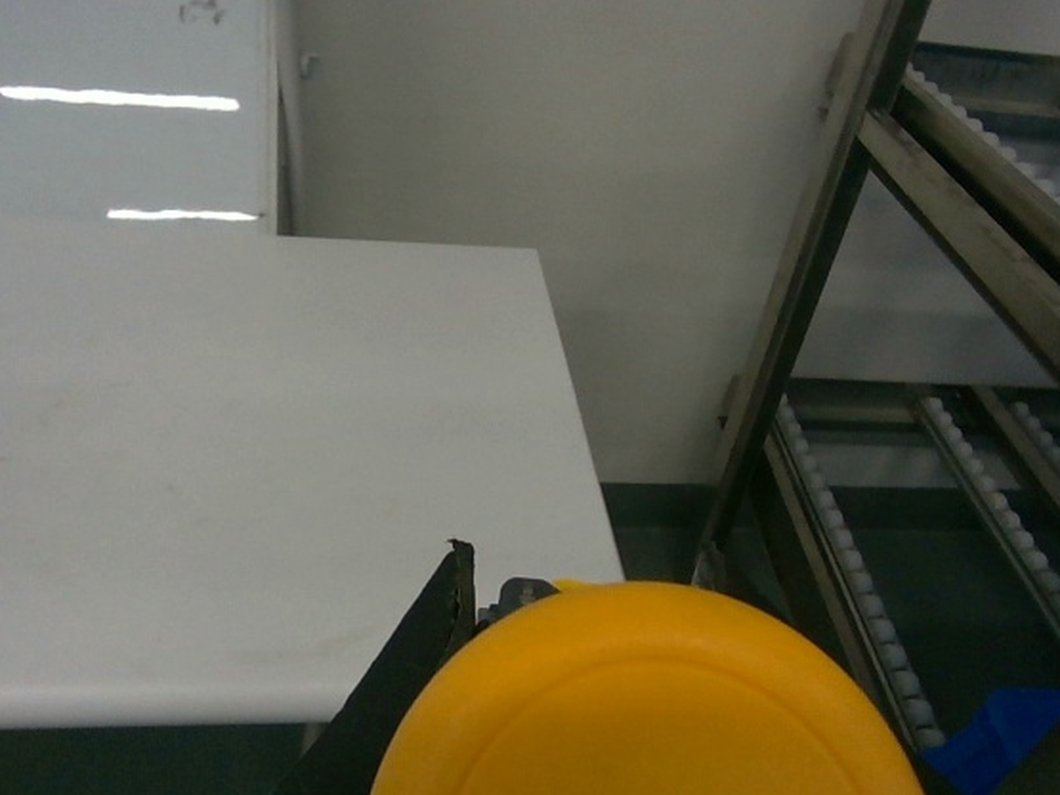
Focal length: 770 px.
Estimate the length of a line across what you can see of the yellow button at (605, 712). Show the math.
Real span ≈ 4.3 cm
Edges: (409, 712), (877, 712)
Span in the image = 877 − 409 = 468 px
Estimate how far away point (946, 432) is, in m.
1.274
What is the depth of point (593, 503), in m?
0.480
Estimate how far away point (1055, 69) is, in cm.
106.1
